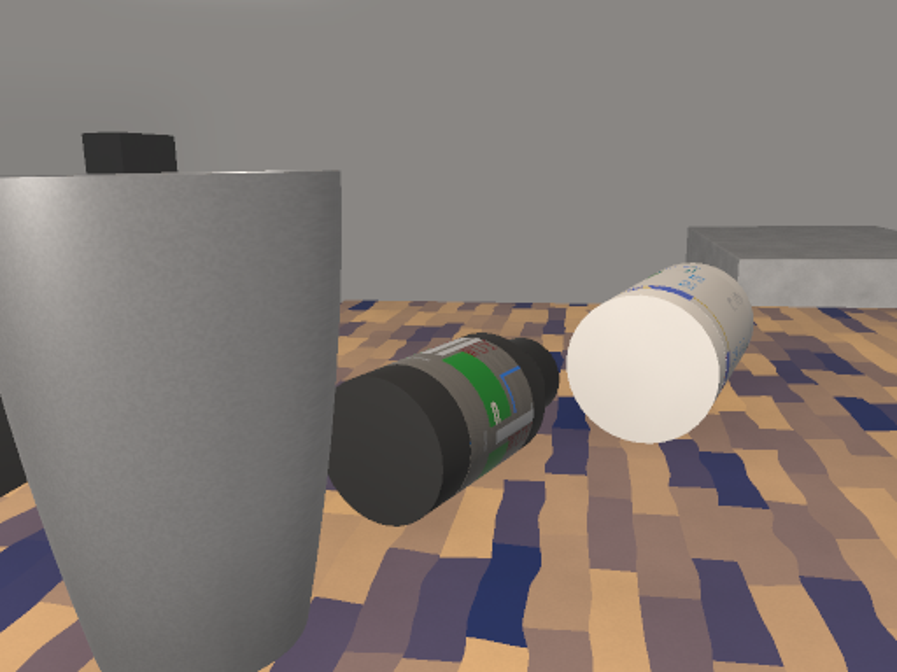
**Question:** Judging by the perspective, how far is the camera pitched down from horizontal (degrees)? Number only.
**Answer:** 13

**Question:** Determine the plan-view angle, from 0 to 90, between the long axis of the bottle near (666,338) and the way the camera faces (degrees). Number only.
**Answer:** 28

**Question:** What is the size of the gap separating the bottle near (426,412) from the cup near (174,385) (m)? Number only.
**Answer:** 0.029

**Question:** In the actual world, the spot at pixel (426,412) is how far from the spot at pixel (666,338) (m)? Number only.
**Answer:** 0.108

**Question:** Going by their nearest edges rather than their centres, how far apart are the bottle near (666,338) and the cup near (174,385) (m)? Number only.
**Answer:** 0.131

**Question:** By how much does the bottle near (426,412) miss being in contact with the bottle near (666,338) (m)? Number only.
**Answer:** 0.007

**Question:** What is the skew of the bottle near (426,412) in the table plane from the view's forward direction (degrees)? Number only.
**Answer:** 33

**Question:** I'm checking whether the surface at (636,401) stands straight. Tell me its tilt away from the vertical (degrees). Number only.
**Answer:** 0

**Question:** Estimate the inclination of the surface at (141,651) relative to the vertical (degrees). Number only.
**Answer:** 11

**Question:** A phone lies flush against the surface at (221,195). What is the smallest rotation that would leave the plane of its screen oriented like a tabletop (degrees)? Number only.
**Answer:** 88

